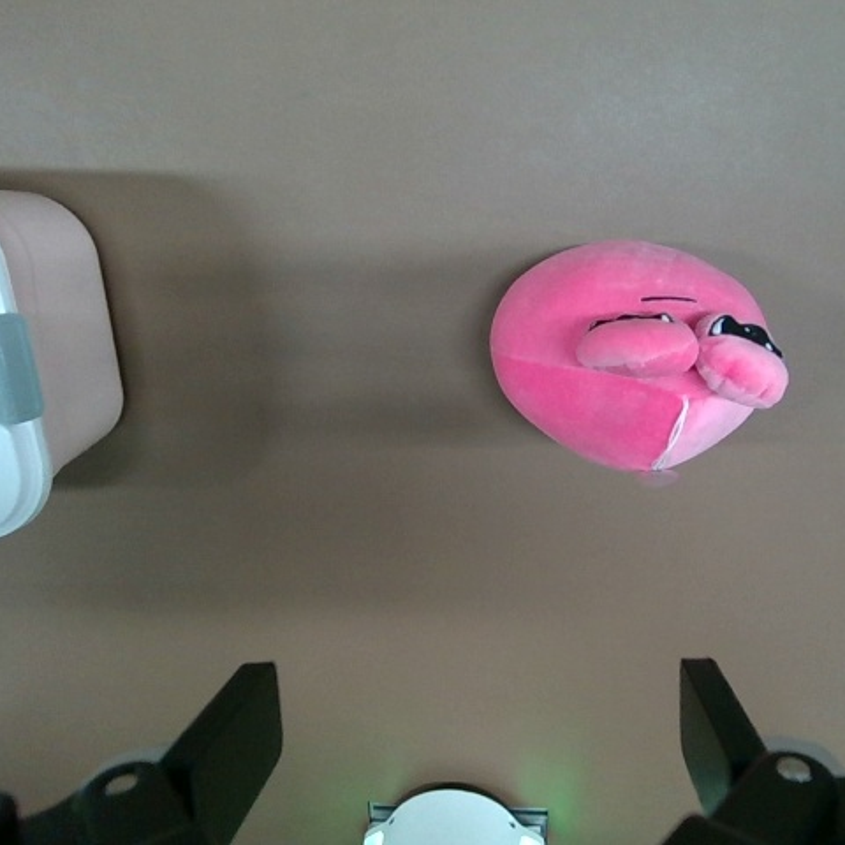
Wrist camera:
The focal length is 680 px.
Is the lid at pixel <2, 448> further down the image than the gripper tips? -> No.
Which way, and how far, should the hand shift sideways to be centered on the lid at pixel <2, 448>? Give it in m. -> Roughly 0.305 metres to the left.
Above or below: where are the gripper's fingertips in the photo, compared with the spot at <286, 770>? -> In the photo, the gripper's fingertips are above the spot at <286, 770>.
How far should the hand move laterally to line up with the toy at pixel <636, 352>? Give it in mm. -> Something like 66 millimetres to the right.
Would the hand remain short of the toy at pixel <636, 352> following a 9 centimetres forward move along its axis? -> Yes
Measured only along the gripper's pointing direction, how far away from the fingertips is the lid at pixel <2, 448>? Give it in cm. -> Approx. 25.3 centimetres.
